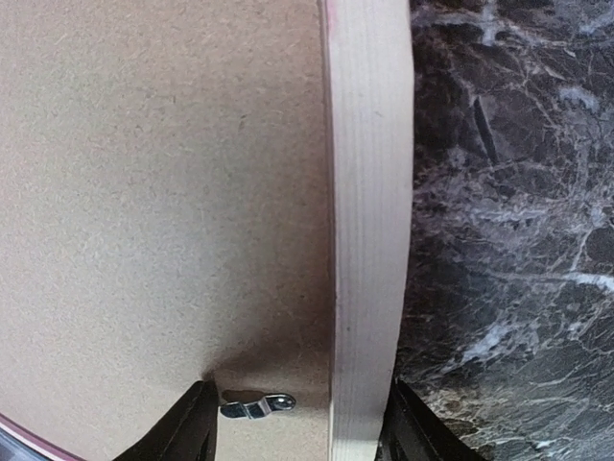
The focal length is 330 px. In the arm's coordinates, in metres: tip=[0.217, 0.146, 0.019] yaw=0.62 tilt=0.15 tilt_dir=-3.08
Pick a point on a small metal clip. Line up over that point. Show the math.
Small metal clip: pixel (259, 408)
Going straight down, the gripper lands at: (301, 387)
Gap right in the image ≈ -0.015 m
Gap up in the image ≈ -0.010 m
Image right, in the arm's axes = (cos(yaw), sin(yaw)) = (cos(0.62), sin(0.62)) = (0.814, 0.581)
Image up, in the arm's axes = (-sin(yaw), cos(yaw)) = (-0.581, 0.814)
Move = gap right * image right + gap up * image up = -0.015 * (0.814, 0.581) + (-0.010) * (-0.581, 0.814) = (-0.006, -0.017) m
Target = tip + move = (0.217, 0.146) + (-0.006, -0.017) = (0.211, 0.129) m
Distance to move = sqrt((-0.006)^2 + (-0.017)^2) = 0.018 m
Lined up already (within 0.02 m)? 0.018 < 0.02, so yes
